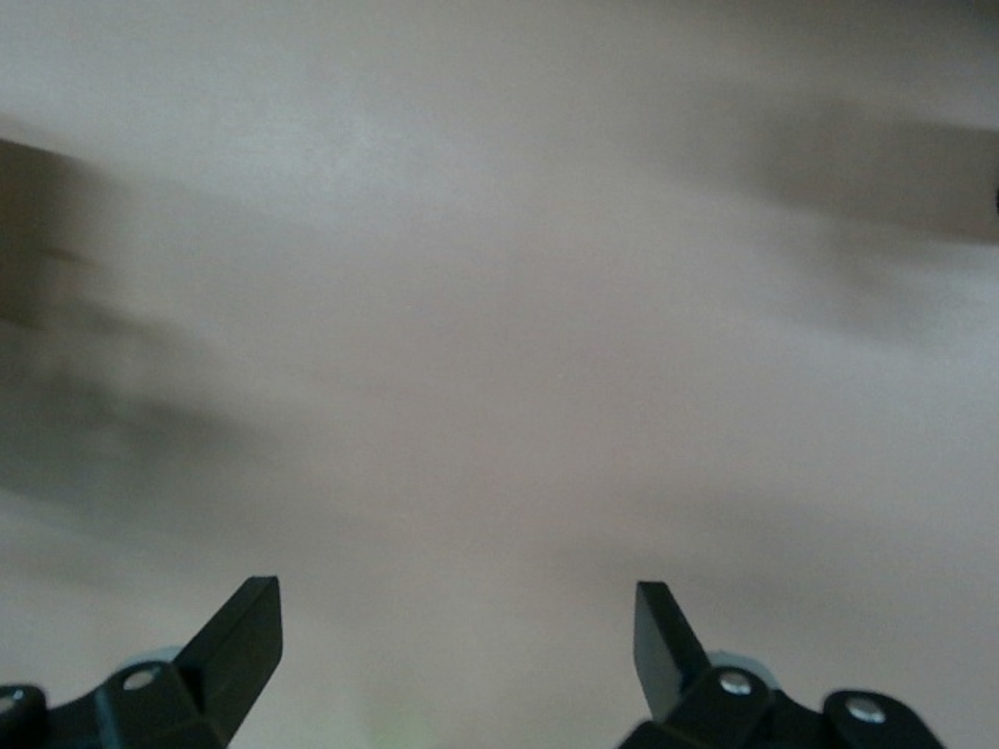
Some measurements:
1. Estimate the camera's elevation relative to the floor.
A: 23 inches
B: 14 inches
A
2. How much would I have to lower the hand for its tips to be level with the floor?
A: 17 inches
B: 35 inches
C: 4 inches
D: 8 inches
A
